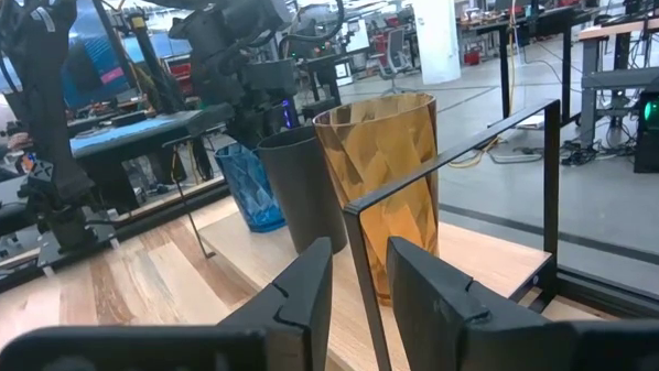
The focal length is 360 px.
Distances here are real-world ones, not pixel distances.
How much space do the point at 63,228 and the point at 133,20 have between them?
103.2cm

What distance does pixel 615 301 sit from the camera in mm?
295

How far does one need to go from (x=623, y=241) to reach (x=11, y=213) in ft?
7.673

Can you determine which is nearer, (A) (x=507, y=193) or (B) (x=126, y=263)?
(B) (x=126, y=263)

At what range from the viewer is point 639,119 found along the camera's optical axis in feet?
7.340

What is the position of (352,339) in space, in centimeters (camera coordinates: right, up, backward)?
(1.8, -12.2, -28.2)

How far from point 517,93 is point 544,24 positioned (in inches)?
40.90

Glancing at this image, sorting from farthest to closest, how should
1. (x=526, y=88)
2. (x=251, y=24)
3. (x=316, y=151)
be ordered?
(x=526, y=88) → (x=251, y=24) → (x=316, y=151)

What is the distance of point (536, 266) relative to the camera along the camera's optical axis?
31.0 centimetres

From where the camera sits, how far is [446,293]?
7.0cm

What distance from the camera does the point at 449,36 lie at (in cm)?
481.6

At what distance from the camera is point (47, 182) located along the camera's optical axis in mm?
584

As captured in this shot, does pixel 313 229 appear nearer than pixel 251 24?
Yes

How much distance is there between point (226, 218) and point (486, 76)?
16.706 ft

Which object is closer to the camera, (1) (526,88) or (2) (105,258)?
(2) (105,258)

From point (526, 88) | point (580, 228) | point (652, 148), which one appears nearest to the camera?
point (580, 228)

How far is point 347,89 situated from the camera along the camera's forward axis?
5.104 m

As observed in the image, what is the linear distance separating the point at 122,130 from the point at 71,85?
19.0cm

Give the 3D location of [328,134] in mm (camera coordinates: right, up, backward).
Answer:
(-1, 35, -246)

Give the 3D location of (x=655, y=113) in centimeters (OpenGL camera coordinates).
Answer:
(195.8, 43.1, -216.8)

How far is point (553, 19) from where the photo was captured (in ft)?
8.594

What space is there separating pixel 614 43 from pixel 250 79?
3159 millimetres

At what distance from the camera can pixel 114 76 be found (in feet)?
2.933
